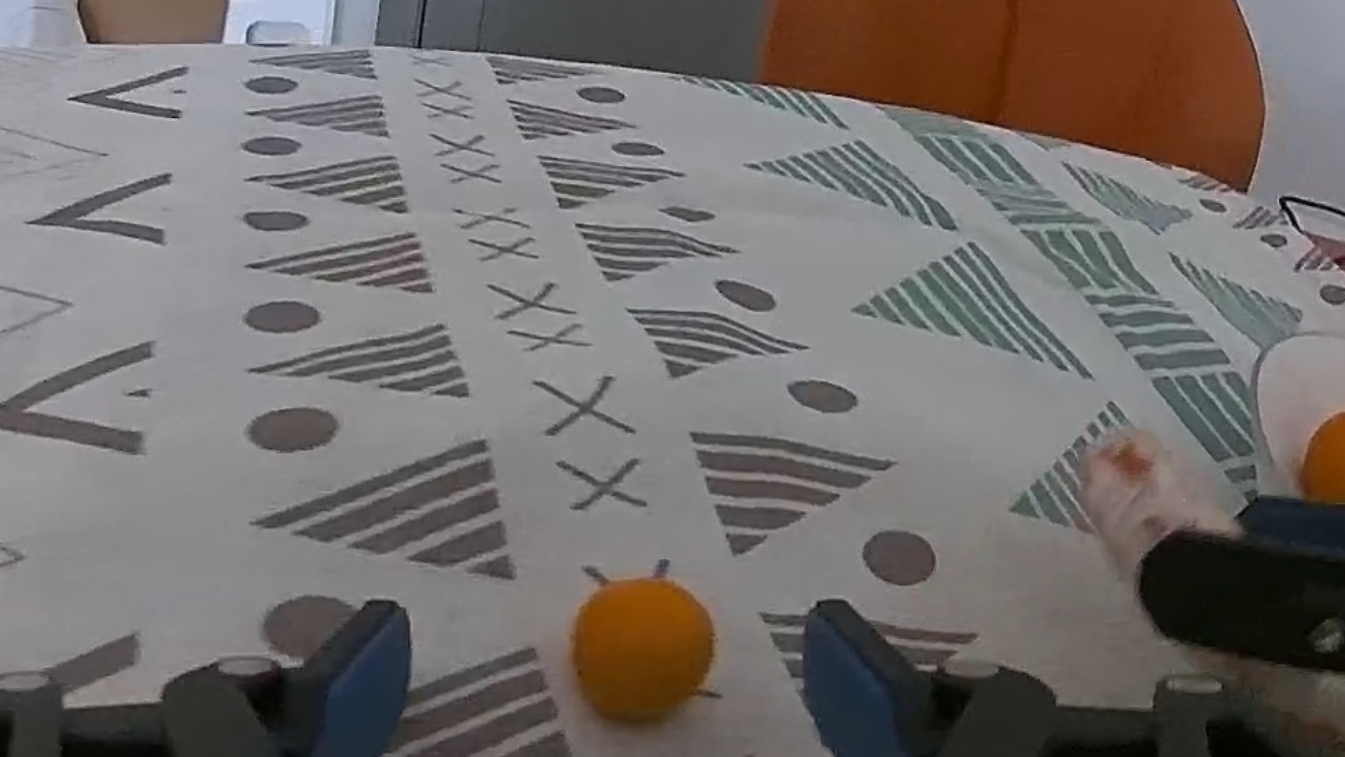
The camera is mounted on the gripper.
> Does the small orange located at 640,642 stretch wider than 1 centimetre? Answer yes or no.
Yes
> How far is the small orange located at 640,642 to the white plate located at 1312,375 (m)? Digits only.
0.250
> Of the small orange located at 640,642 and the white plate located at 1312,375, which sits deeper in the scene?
white plate
